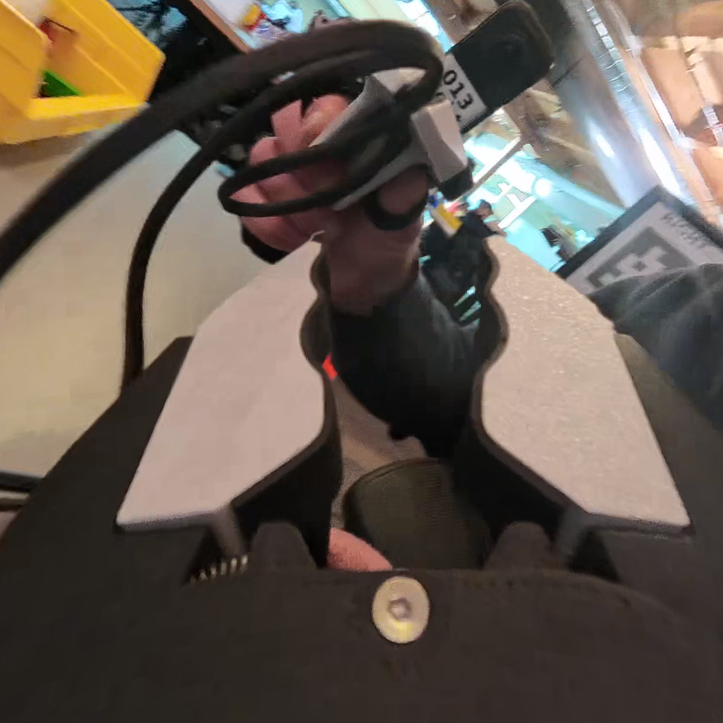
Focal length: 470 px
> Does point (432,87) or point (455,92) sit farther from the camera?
Farther: point (455,92)
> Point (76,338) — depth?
It's roughly 29.7 centimetres from the lens.
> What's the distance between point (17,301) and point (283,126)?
About 18.6 centimetres, straight-line.
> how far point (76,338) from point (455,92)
Close to 26.8 centimetres.
